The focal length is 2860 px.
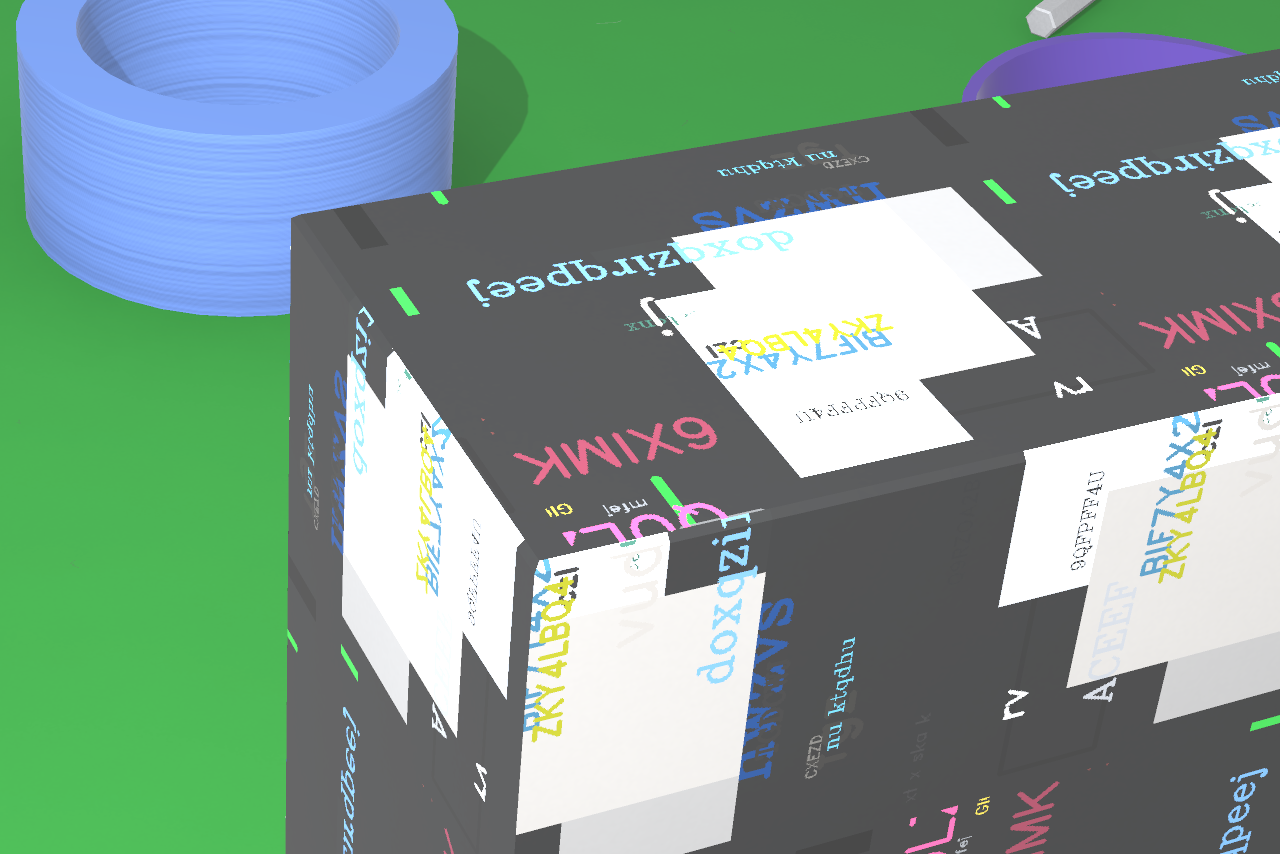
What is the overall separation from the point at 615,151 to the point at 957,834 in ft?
1.432

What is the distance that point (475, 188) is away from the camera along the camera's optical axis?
1.061 feet

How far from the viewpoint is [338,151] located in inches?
25.39

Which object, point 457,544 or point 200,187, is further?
point 200,187

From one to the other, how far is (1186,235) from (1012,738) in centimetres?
6.2

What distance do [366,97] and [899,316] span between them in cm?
36.1

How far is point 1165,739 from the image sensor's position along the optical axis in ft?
1.070

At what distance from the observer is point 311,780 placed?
354mm

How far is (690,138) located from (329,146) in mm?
133

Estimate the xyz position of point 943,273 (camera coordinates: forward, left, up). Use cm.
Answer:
(31.6, -3.4, 1.7)

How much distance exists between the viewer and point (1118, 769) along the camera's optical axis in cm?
32.5

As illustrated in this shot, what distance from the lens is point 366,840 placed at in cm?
33.7

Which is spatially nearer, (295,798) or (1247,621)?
(1247,621)

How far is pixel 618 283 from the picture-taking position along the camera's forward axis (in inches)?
12.18

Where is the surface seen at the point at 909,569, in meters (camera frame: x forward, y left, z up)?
(0.291, -0.027, -0.014)

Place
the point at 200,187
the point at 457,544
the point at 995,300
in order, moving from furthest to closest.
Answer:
the point at 200,187 > the point at 995,300 > the point at 457,544

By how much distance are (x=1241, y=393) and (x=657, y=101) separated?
0.471 meters

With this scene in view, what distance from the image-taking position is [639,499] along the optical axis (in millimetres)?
278

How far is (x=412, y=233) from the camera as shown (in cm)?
31.4

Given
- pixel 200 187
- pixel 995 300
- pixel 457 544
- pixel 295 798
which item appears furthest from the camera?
pixel 200 187

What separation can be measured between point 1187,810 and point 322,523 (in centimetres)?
10.7

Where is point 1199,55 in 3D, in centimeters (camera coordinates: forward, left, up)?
(64.4, -12.6, 8.4)

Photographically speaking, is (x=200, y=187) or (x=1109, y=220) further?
(x=200, y=187)
